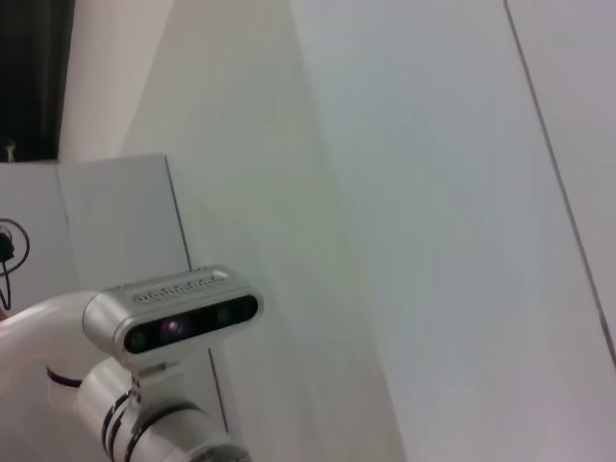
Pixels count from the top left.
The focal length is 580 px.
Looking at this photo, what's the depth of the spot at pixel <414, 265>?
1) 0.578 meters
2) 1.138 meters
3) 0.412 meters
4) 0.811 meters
4)
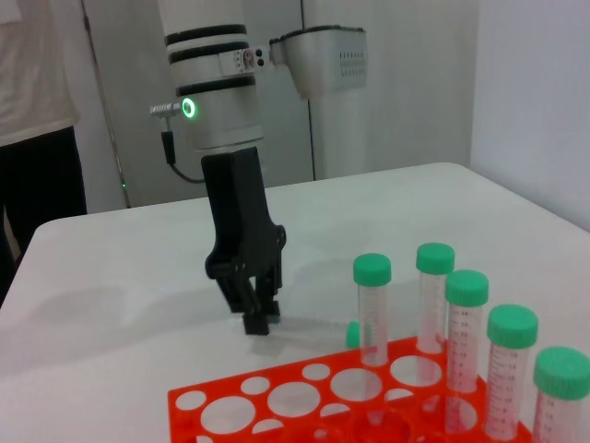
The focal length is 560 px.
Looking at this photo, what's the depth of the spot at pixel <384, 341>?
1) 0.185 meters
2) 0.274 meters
2)
